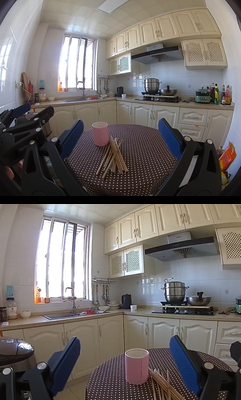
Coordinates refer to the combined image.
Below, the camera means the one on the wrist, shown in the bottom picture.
I'm checking: point x=116, y=241 further than 310 centimetres from the camera? no
Give me the range from the camera to the cup at x=136, y=366. Give it in centimeters. Round it. Spell it out. forty centimetres
How far does point x=140, y=243 lie from the point of view of this shot, in centimeters? Round it. Spell it out. one hundred eighty-nine centimetres
